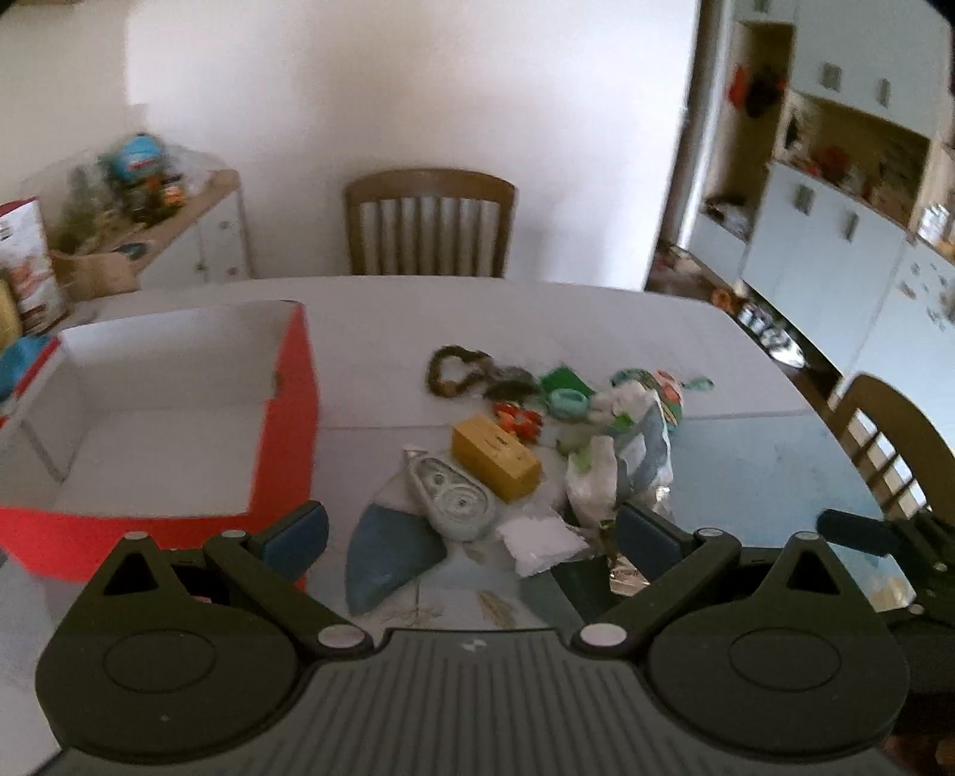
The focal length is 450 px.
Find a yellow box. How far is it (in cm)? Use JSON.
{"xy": [485, 451], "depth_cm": 33.7}
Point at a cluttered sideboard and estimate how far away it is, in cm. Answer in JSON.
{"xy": [794, 206], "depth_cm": 175.6}
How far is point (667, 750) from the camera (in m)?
0.035
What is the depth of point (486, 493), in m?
0.325
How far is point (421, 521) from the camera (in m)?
0.320
